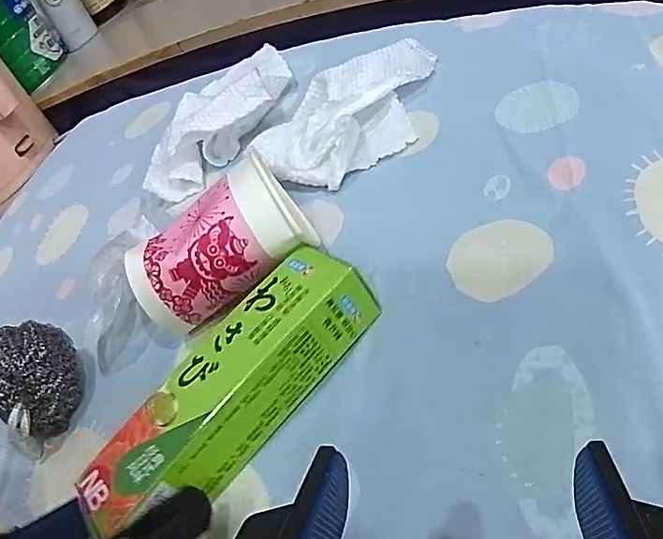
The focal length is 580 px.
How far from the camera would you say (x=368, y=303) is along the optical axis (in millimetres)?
239

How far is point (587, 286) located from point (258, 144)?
0.650 feet

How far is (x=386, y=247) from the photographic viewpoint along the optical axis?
0.888 feet

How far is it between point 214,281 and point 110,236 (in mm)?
185

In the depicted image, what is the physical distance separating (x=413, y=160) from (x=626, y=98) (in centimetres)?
12.1

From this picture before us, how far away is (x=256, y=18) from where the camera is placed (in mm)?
515

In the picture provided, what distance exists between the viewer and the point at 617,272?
0.687ft

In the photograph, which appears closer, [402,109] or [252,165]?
[252,165]

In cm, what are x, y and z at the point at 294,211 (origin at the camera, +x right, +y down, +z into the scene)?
(-1.7, -2.7, 26.7)

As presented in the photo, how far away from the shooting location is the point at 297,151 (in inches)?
12.48

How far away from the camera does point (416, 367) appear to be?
0.727 feet

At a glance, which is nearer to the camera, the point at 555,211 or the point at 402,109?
the point at 555,211

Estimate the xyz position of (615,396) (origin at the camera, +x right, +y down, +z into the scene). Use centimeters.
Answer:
(9.7, 4.3, 17.9)

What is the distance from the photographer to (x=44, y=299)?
1.279 ft

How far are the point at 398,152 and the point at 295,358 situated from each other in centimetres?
13.9

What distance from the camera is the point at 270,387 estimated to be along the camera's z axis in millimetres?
222

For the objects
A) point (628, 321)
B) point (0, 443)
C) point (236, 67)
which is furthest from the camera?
point (236, 67)

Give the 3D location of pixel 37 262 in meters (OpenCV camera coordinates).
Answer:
(-0.243, -0.010, 0.432)

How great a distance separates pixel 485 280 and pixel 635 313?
0.064 metres

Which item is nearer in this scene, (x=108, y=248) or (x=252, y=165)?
(x=252, y=165)

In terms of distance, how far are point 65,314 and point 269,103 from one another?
19.4 centimetres

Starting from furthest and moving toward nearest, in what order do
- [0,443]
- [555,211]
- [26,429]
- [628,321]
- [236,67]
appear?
[236,67]
[0,443]
[26,429]
[555,211]
[628,321]

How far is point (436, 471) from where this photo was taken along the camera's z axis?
0.190 meters
